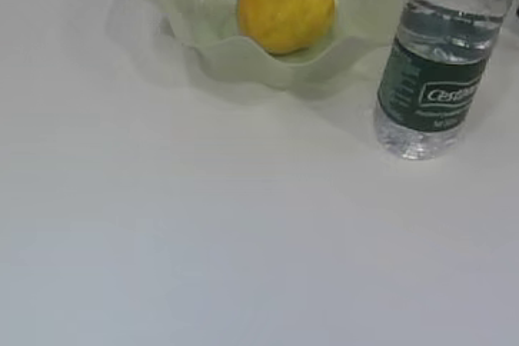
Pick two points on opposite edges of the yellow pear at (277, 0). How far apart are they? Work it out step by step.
Physical size ≈ 7.3 cm
Edge pixels: (238, 0), (335, 0)
Size in the image = 335 - 238 = 97 px
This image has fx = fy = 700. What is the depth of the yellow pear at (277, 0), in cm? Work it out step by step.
Distance from the camera = focal length × physical size / size in the image = 700 × 7.3 / 97 = 52.7 cm
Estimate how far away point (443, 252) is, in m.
0.437
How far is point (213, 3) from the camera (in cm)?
59.6
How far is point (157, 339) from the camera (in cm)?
39.5
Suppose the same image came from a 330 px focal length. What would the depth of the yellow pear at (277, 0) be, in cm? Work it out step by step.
Distance from the camera = focal length × physical size / size in the image = 330 × 7.3 / 97 = 24.8 cm
